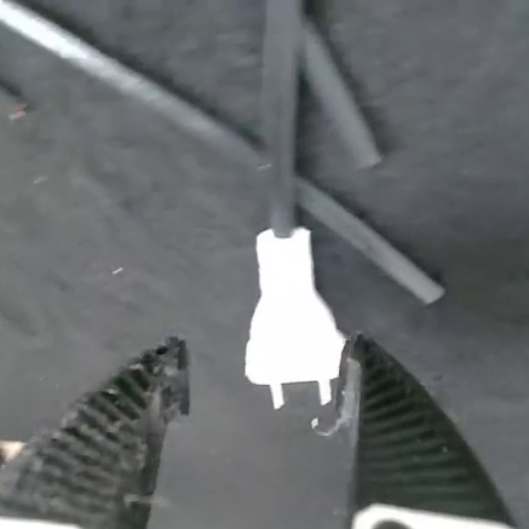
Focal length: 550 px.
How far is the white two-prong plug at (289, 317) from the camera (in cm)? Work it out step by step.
True size ≈ 2.1 cm
Edge pixels: (254, 314), (336, 322)
Size in pixels = √((336 − 254)² + (322 − 314)²) = 82 px
Depth = focal length × true size / size in pixels = 550 × 2.1 / 82 = 14.1 cm
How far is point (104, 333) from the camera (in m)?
0.162
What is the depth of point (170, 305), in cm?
14.8
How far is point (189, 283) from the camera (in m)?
0.141
